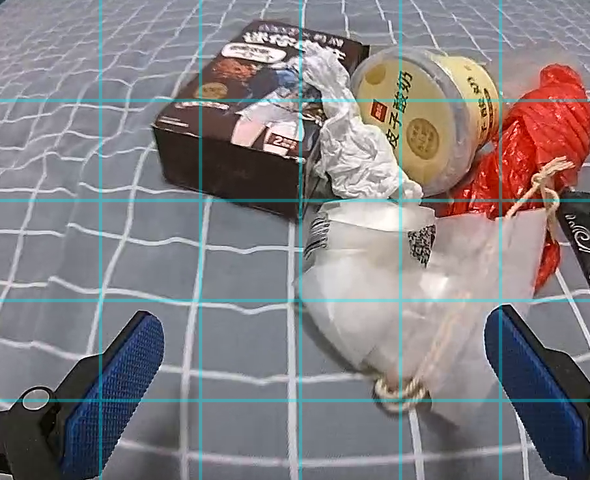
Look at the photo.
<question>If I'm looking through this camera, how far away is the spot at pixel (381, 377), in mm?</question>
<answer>approximately 158 mm</answer>
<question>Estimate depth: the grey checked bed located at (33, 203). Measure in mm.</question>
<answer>approximately 238 mm</answer>
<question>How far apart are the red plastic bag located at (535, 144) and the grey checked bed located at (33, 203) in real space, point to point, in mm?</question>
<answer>approximately 322 mm</answer>
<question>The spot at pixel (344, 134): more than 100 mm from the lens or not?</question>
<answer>yep</answer>
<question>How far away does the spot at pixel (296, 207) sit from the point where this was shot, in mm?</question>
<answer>approximately 219 mm</answer>
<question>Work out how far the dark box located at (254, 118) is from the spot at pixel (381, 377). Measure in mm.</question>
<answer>approximately 144 mm</answer>
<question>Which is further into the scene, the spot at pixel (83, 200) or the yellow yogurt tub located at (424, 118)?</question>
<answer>the spot at pixel (83, 200)</answer>
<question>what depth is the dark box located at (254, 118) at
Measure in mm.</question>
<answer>approximately 208 mm</answer>
